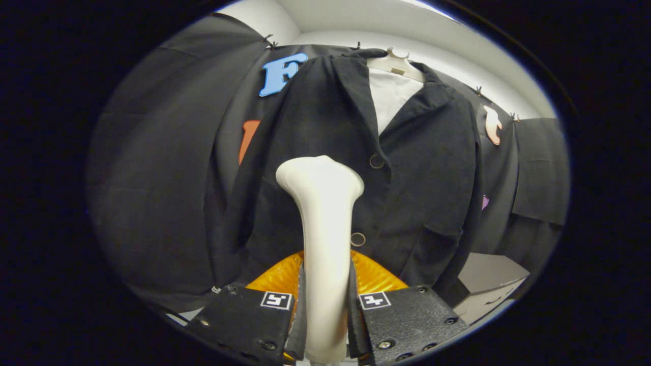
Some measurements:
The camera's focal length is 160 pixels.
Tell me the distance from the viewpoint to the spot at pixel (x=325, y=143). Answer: 22.8 centimeters
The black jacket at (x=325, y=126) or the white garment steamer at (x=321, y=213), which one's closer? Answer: The white garment steamer
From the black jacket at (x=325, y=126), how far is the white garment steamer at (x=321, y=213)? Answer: 16.4 centimeters
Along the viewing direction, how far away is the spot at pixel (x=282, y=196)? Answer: 22.9 centimeters
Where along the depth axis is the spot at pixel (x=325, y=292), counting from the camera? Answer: 8.5 centimeters
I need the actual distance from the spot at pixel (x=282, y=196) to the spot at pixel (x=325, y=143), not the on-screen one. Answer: 10.8 centimeters
